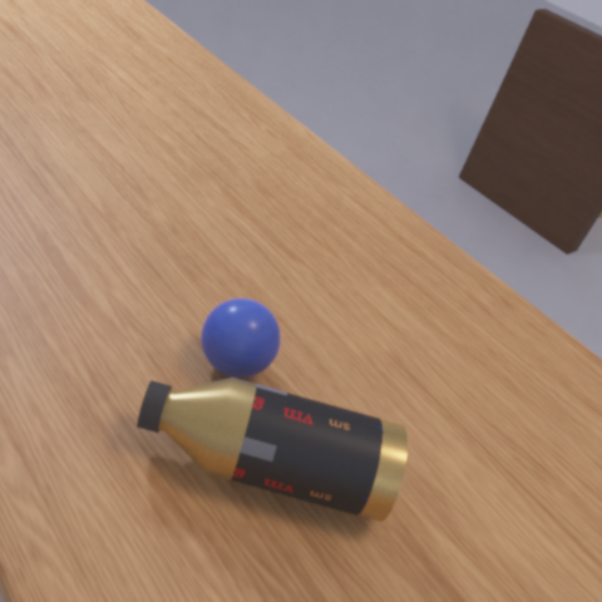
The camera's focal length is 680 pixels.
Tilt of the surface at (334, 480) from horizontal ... 66 degrees
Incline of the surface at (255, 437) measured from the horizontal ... 43 degrees
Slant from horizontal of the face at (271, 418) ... 17 degrees
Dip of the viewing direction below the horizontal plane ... 38 degrees
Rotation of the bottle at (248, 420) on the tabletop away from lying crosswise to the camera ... 7 degrees
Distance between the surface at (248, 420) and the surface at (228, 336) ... 8cm
